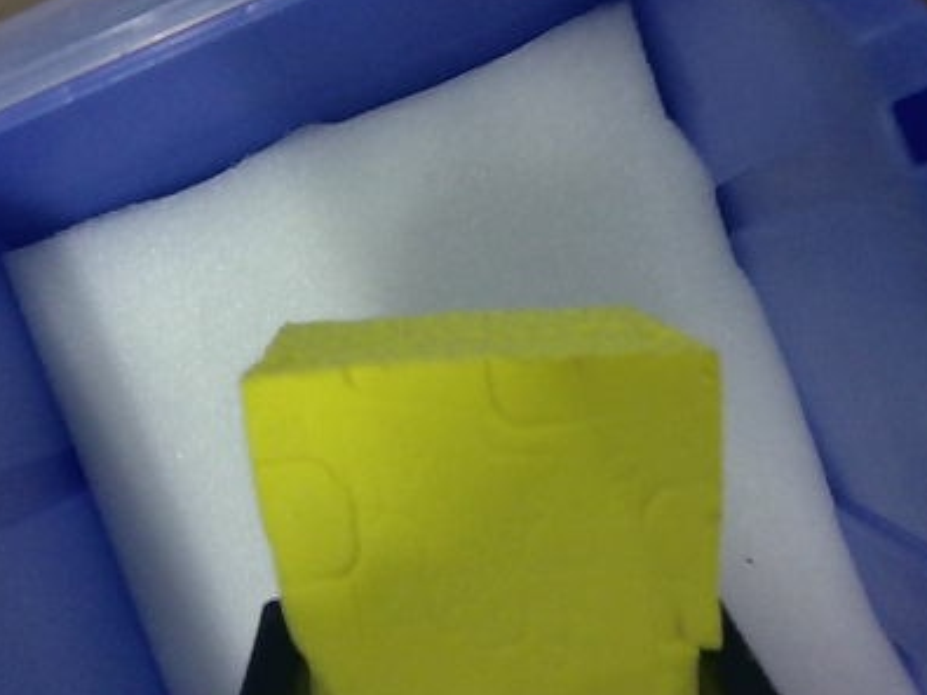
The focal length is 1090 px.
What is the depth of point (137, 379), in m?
0.279
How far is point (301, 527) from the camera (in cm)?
13.2
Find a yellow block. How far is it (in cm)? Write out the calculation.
Pixel: (489, 487)
Edges: (278, 571), (714, 571)
Size in pixels = 714 - 278 = 436 px
Physical size ≈ 5.3 cm
Distance = focal length × physical size / size in pixels = 1090 × 5.3 / 436 = 13.2 cm
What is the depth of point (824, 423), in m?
0.251
